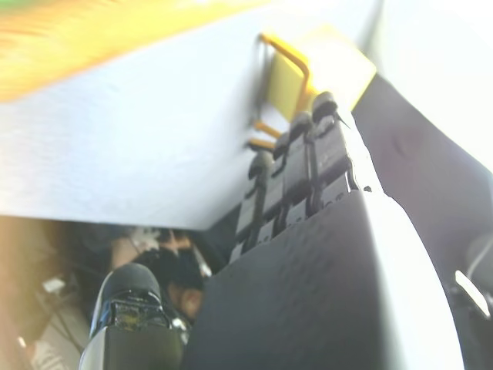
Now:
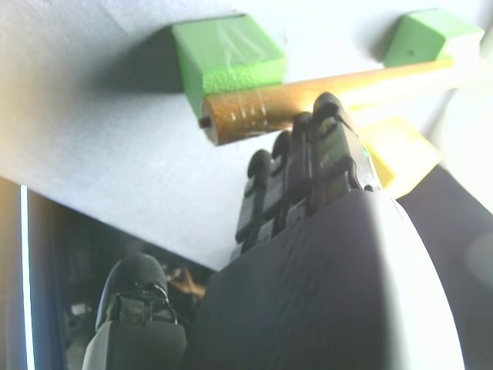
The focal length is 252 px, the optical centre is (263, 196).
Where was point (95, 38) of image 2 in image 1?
out of view
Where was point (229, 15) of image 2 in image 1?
out of view
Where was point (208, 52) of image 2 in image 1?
out of view
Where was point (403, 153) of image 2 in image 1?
[331, 70]
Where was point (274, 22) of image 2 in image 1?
out of view
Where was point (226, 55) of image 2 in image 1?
out of view
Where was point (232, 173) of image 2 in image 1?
[130, 125]
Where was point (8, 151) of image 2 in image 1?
out of view
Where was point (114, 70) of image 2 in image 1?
out of view
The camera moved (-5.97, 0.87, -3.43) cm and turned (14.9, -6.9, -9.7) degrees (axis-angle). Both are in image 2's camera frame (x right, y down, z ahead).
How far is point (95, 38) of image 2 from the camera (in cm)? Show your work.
In image 1: out of view, so can't triangulate
Depth by eye ≈ 16.5 cm
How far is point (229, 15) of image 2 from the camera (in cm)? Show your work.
In image 1: out of view, so can't triangulate
Depth by eye ≈ 18.9 cm
